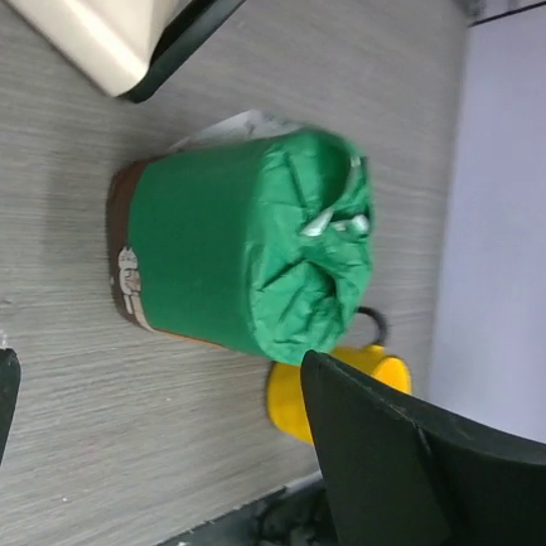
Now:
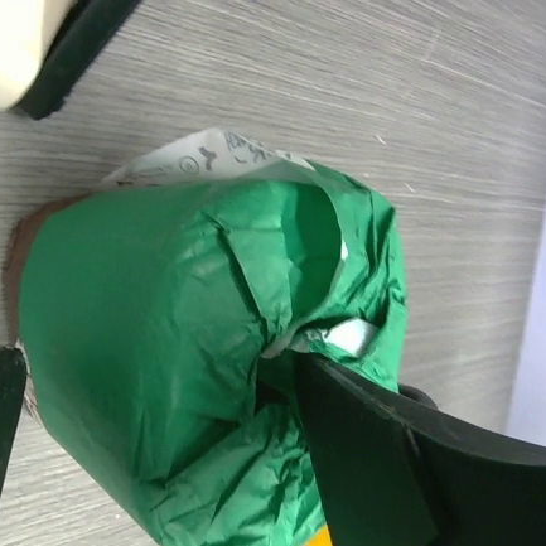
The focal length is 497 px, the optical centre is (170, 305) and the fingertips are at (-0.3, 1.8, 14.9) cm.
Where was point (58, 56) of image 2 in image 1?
[160, 63]
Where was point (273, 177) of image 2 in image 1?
[302, 133]
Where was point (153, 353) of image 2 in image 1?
[255, 217]
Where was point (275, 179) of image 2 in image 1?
[304, 134]
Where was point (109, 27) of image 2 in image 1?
[194, 46]
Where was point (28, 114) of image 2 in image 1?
[130, 99]
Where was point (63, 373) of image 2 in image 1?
[181, 250]
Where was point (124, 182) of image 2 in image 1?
[182, 149]
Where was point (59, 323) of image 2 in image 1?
[175, 221]
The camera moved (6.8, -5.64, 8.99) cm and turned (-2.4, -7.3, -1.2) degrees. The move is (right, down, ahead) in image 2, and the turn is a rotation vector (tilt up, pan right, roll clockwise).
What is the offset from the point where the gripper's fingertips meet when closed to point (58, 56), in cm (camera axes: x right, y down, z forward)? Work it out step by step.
Same point in image 1: (160, 63)
Lens distortion: small
With the camera's turn undone = (160, 63) rotated by (2.4, 7.3, 1.2) degrees = (229, 36)
Disparity in x = 229 − 58 = 171 px
Pixels from centre = 229 − 170 = 59 px
Depth = (focal length × move right − pixels from centre × move ahead) / disparity = (497 × 6.8 − 59 × 8.99) / 171 = (3379.6 − 530.41) / 171 = 2849.19 / 171 = 16.7 cm
Right of the camera = (x − centre x) × depth / focal length = (58 − 170) × 16.7 / 497 = -3.8 cm
Down from the camera = (y − centre y) × depth / focal length = (56 − 305) × 16.7 / 497 = -8.4 cm
From the fingertips = (right, down, depth) − fingertips = (-3.8, -8.4, 16.7) − (-0.3, 1.8, 14.9) = (-3.5, -10.2, 1.8) cm
Between the fingers? no
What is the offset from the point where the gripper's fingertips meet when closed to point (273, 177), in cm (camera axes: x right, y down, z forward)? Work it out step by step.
Same point in image 1: (302, 133)
Lens distortion: small
With the camera's turn undone = (302, 133) rotated by (2.4, 7.3, 1.2) degrees = (379, 105)
Disparity in x = 379 − 273 = 106 px
Pixels from centre = 379 − 170 = 209 px
Depth = (focal length × move right − pixels from centre × move ahead) / disparity = (497 × 6.8 − 209 × 8.99) / 106 = (3379.6 − 1878.91) / 106 = 1500.69 / 106 = 14.2 cm
Right of the camera = (x − centre x) × depth / focal length = (273 − 170) × 14.2 / 497 = 2.9 cm
Down from the camera = (y − centre y) × depth / focal length = (177 − 305) × 14.2 / 497 = -3.7 cm
From the fingertips = (right, down, depth) − fingertips = (2.9, -3.7, 14.2) − (-0.3, 1.8, 14.9) = (3.2, -5.5, -0.7) cm
Between the fingers? no
